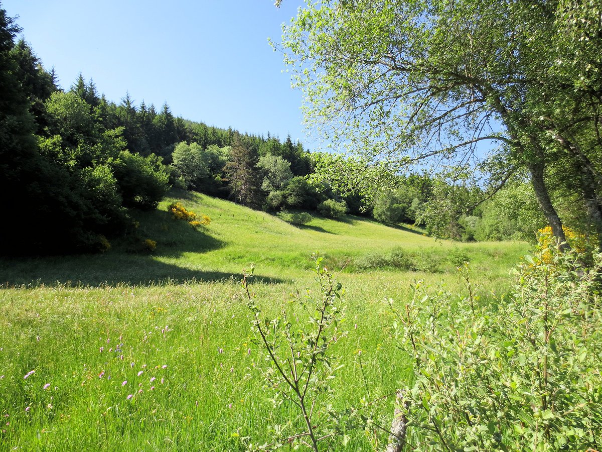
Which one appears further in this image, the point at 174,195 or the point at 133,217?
the point at 174,195

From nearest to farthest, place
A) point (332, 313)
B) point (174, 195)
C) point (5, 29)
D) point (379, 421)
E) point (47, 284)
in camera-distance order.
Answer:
point (332, 313)
point (379, 421)
point (47, 284)
point (5, 29)
point (174, 195)

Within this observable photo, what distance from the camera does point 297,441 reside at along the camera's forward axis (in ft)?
7.11

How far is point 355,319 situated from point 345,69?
773 cm

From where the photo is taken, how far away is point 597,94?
6.26m

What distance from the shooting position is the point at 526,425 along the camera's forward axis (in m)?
1.34

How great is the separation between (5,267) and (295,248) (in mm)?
20992

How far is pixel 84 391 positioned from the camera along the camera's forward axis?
303 centimetres

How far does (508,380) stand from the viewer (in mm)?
1191

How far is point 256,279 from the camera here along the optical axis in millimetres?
14859

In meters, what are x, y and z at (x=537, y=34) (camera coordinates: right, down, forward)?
(5.56, -4.50, 6.09)

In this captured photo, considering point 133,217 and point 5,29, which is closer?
point 5,29

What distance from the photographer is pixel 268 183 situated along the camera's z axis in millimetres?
66875

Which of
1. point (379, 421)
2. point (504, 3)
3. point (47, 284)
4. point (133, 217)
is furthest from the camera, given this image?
point (133, 217)

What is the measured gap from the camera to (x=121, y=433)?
2.57 meters

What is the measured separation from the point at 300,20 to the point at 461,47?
4924 mm

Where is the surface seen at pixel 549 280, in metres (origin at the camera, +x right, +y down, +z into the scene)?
(1.55, 0.34, 1.61)

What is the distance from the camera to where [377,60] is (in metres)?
8.18

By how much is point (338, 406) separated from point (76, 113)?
147ft

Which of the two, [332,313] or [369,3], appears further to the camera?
[369,3]

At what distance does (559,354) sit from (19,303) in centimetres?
966

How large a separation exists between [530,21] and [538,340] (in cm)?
902

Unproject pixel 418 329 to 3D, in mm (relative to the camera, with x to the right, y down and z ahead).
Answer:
(722, 636, 1585)
